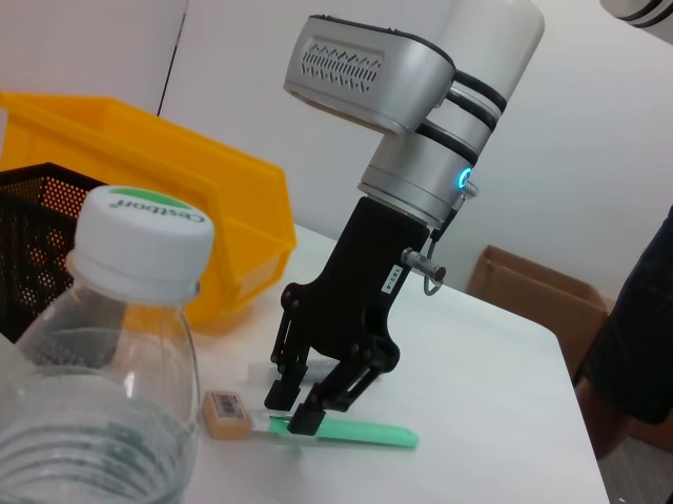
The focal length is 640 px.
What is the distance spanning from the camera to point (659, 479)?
2522 millimetres

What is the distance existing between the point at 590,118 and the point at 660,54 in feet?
1.255

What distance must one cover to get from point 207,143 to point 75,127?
139mm

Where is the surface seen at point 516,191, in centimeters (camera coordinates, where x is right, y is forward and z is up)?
(89.7, 307.6, 30.5)

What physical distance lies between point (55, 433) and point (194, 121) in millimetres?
794

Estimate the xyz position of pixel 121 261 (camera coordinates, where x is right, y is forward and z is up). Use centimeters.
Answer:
(-4.7, 14.6, -0.2)

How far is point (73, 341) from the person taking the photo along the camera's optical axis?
0.494 ft

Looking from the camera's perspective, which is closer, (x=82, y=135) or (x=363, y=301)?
(x=363, y=301)

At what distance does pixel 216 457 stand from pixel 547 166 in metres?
2.924

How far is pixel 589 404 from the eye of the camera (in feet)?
4.285

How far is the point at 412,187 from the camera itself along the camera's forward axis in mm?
351

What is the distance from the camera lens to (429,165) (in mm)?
349

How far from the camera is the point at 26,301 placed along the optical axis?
1.126 feet

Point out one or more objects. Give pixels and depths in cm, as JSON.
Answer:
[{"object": "cardboard box", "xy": [531, 289], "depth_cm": 275.8}]

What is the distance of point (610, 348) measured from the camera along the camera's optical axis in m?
1.220

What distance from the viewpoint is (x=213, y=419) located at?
1.231 ft

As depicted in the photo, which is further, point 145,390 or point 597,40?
point 597,40

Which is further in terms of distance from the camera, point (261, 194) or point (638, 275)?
point (638, 275)
